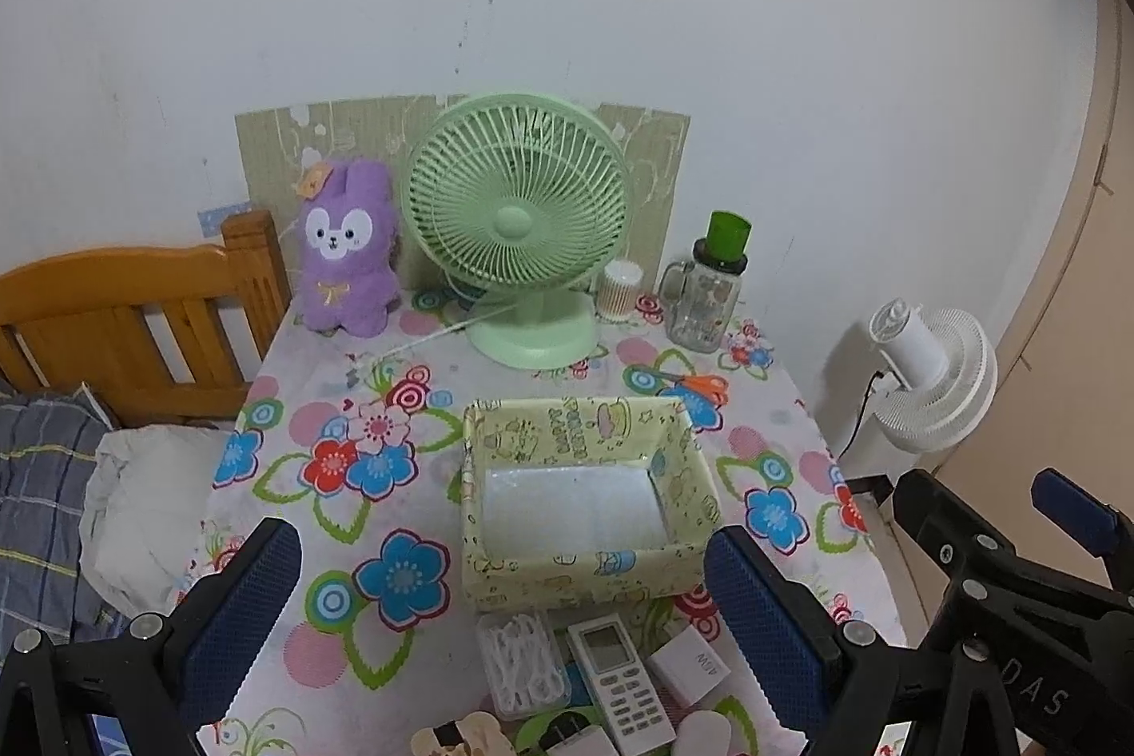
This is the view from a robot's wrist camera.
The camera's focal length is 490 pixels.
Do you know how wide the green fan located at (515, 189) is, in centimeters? About 21.5 cm
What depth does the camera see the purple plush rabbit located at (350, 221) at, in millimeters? About 559 mm
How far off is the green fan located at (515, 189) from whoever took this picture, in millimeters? About 395 mm
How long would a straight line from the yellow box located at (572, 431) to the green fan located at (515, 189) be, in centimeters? About 21.9 cm
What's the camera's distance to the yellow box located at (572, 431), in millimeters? About 440 mm
